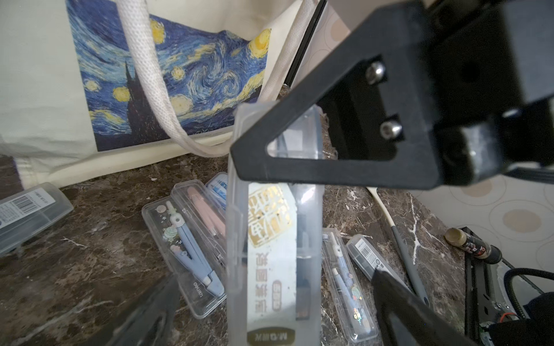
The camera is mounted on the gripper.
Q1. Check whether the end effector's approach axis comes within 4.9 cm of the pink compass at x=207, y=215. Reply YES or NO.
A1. NO.

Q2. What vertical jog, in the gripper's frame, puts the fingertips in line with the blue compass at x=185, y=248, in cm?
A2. In the end effector's frame, the vertical correction needed to align with the blue compass at x=185, y=248 is 8.7 cm down.

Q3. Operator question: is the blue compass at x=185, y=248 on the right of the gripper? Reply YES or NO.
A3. NO.

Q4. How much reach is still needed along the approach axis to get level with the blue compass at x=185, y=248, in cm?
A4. 10.0 cm in the pointing direction.

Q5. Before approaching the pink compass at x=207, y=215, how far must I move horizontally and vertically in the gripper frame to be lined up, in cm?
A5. It's 8.9 cm left and 7.4 cm down in the gripper's frame.

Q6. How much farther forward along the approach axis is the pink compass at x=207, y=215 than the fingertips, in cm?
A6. 14.0 cm along the approach axis.

